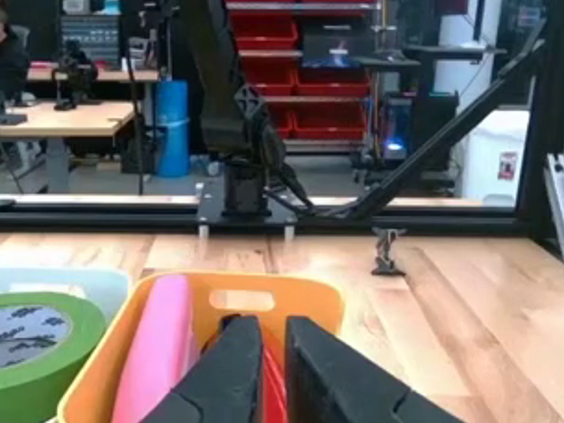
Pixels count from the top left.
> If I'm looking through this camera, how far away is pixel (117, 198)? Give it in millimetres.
854 millimetres
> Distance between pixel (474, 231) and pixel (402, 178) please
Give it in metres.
0.117 metres
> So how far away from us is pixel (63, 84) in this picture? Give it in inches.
96.4 inches
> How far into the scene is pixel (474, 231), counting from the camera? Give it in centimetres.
79.7 centimetres
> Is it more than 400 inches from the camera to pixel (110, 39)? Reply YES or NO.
NO
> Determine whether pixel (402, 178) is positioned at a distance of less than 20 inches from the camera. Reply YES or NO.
NO
